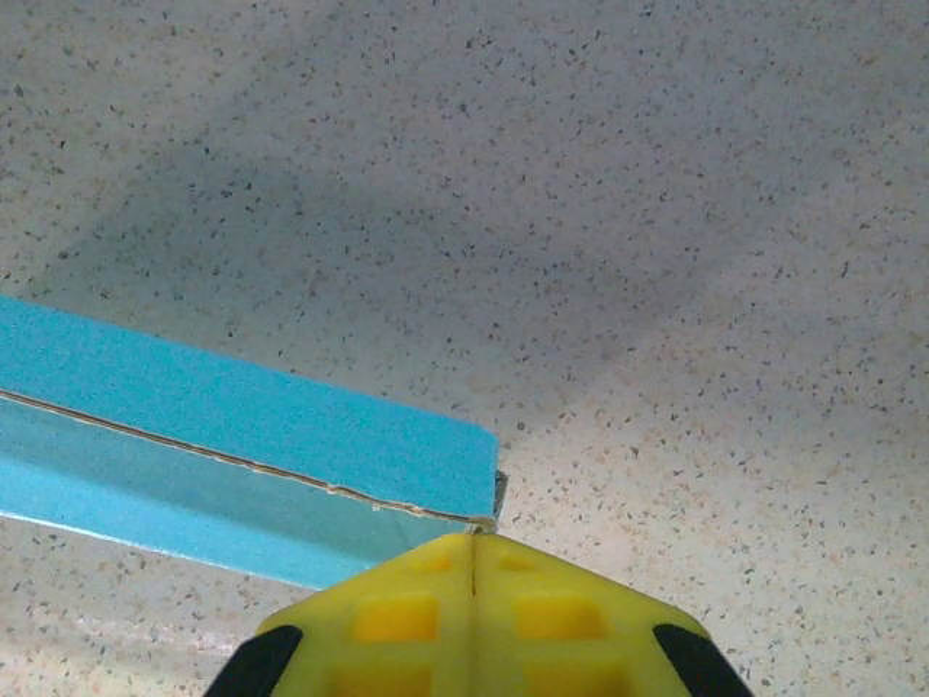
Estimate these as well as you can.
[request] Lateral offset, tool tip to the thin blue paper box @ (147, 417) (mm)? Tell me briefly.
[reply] It comes to 59 mm left.
